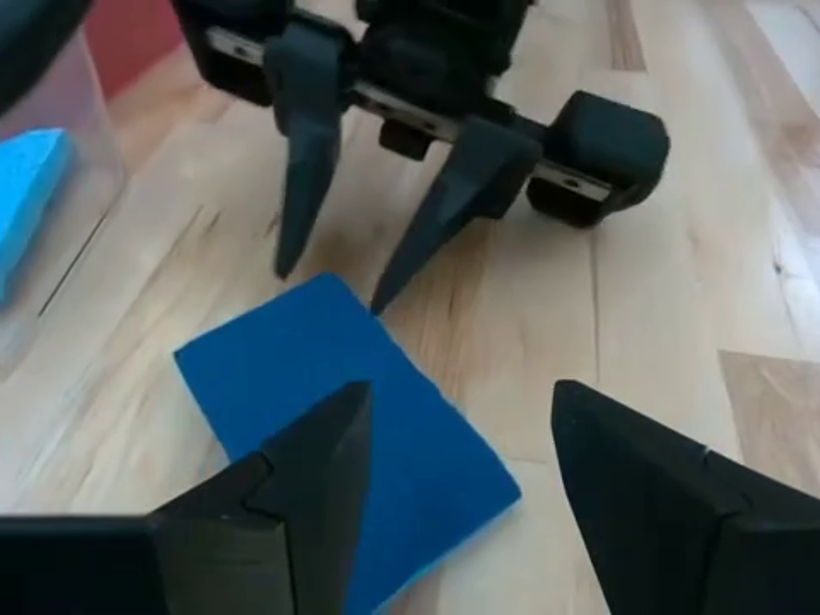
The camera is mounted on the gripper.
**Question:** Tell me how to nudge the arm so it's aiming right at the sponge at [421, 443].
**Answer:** Left 0.9 centimetres, down 3.5 centimetres

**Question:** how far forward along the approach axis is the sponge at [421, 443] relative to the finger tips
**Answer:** Roughly 4.2 centimetres

